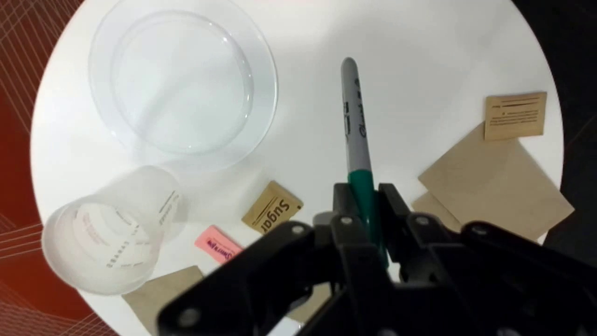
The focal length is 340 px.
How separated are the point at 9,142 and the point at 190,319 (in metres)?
0.819

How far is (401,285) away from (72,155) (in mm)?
407

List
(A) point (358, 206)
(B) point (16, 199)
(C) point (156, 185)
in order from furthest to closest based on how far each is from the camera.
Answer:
1. (B) point (16, 199)
2. (C) point (156, 185)
3. (A) point (358, 206)

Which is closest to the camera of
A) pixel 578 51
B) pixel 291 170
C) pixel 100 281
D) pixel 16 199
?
pixel 100 281

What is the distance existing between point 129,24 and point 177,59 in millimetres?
52

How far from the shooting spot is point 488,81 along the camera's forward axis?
0.355 metres

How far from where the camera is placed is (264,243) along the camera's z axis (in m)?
0.112

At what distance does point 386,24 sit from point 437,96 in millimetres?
92

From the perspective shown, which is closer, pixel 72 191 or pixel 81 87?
pixel 81 87

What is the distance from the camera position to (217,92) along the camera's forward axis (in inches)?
13.96

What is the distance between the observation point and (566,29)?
2.731 feet

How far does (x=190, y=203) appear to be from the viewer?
400mm

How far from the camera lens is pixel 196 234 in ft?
1.356

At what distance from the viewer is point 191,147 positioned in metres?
0.374

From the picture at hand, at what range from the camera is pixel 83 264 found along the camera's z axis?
0.317 meters

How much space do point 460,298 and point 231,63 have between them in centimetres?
31.6

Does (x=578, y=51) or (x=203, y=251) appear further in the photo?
(x=578, y=51)

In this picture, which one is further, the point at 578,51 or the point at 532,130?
the point at 578,51

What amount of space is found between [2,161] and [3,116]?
0.093 meters

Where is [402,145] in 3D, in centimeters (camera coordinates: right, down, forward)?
(11.1, -2.6, 37.8)

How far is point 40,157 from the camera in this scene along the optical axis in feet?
1.255

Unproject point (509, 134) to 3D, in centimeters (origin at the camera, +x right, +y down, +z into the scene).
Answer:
(22.6, -3.8, 37.5)

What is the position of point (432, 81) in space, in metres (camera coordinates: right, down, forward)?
(0.134, -0.091, 0.355)
